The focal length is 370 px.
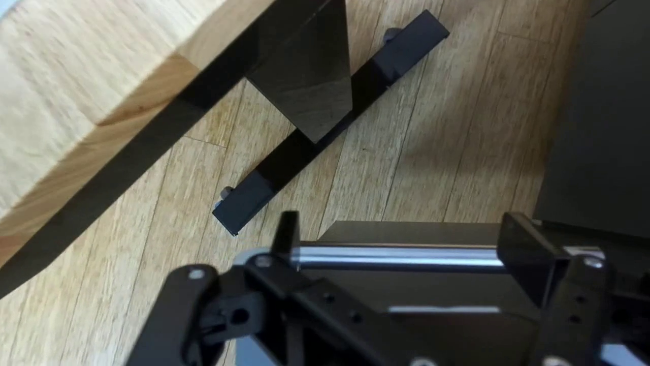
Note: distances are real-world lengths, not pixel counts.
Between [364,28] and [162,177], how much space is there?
0.625m

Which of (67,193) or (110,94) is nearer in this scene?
(110,94)

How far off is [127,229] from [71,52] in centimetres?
90.2

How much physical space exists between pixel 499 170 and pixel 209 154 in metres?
0.704

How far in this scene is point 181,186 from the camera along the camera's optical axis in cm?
94.3

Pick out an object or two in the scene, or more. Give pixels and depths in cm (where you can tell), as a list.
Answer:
- dark panel (411, 233)
- wooden-topped stand (92, 102): 16.7 cm
- black foot bar (283, 160): 88.6 cm
- shiny handle (398, 257)

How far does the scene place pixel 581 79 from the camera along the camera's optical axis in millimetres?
714

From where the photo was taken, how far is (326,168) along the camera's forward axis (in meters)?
0.910

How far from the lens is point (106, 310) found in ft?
3.138

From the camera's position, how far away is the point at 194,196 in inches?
36.98

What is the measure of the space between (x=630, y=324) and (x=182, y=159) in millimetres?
955

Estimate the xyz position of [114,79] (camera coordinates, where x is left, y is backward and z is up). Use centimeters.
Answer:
(9.5, -16.6, 4.7)

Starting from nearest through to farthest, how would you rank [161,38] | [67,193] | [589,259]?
[589,259]
[161,38]
[67,193]

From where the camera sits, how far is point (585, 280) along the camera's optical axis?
0.103 m

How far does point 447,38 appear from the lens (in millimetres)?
889

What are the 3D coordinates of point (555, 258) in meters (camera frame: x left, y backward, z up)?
(-0.076, -0.124, -0.025)

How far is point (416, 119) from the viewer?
89.2 centimetres

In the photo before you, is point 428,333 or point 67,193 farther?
point 67,193
